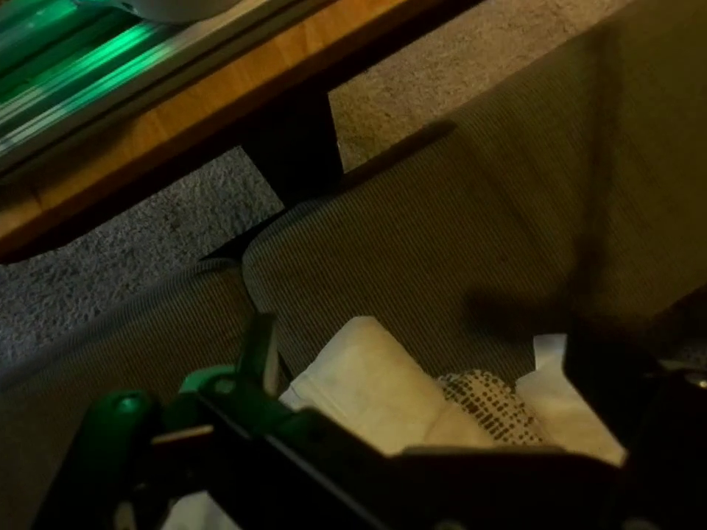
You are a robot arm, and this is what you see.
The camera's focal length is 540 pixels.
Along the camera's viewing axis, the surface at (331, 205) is 71 cm out.
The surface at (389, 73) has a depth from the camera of 122 cm.
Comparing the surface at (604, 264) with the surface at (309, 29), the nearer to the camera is the surface at (309, 29).
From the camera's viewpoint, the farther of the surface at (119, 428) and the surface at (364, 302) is the surface at (364, 302).
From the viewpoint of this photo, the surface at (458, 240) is 70 cm away.
